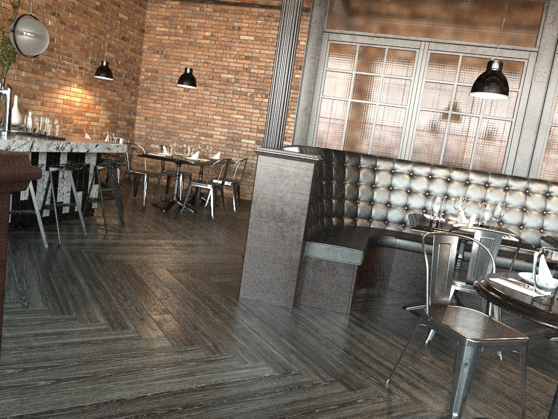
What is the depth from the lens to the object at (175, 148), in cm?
690.9
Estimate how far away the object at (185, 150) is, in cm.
715.4
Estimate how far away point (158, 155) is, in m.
6.91
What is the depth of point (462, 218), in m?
4.01
